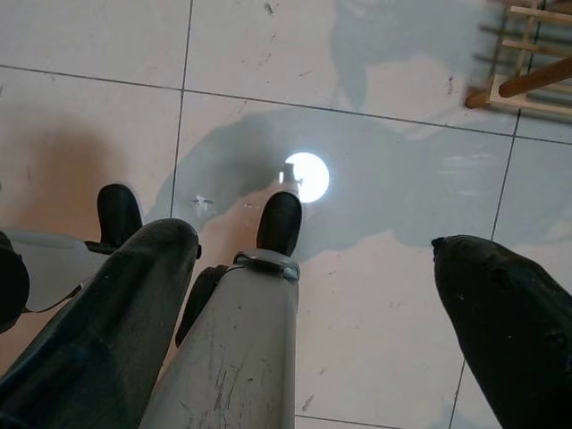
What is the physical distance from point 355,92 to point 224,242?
0.347 m

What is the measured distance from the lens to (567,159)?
62.4 cm

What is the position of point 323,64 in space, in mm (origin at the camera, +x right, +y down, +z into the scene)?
(63, -242, 610)

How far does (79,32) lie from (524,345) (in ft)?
2.413

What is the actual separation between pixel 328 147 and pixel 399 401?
0.490 metres

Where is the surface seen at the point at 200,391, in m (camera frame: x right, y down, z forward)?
(-0.033, 0.070, 0.136)

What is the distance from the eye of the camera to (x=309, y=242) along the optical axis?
645 millimetres

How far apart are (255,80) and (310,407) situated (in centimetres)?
60.5

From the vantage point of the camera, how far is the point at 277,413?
0.466ft

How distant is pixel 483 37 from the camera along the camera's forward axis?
596 mm

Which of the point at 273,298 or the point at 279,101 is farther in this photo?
the point at 279,101

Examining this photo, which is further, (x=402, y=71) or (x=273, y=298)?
(x=402, y=71)

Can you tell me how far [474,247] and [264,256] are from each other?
0.786 feet

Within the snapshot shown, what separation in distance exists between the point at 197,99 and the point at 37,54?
10.93 inches

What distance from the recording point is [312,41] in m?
0.605

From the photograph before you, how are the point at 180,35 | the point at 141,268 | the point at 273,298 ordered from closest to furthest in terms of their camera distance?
the point at 141,268 < the point at 273,298 < the point at 180,35

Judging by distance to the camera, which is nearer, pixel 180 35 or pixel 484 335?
pixel 484 335

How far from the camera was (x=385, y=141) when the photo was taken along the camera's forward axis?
0.624 meters

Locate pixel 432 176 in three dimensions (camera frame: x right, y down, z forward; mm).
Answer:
(255, -55, 630)

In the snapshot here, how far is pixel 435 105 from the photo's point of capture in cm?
61.7

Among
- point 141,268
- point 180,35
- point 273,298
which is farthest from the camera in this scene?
point 180,35

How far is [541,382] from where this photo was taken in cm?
6.3

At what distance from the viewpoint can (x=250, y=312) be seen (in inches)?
7.95
